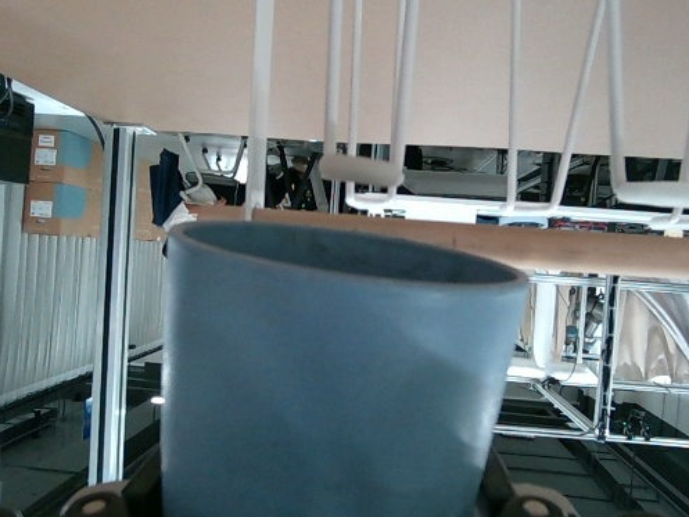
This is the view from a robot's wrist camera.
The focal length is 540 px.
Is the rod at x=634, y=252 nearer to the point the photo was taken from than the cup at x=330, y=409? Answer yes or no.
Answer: no
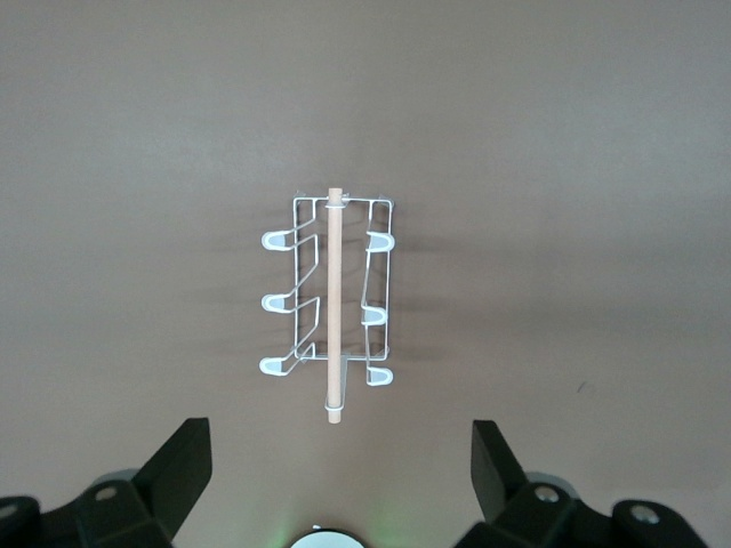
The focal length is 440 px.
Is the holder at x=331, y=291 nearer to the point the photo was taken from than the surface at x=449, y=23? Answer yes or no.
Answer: yes
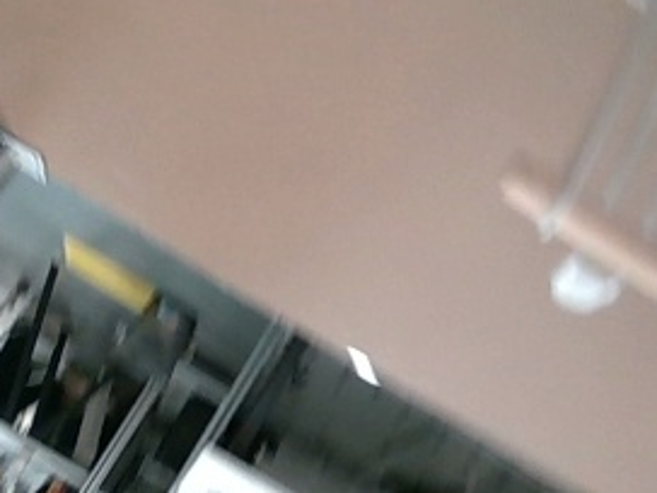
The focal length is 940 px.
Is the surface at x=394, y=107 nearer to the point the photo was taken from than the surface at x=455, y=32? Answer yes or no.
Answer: no
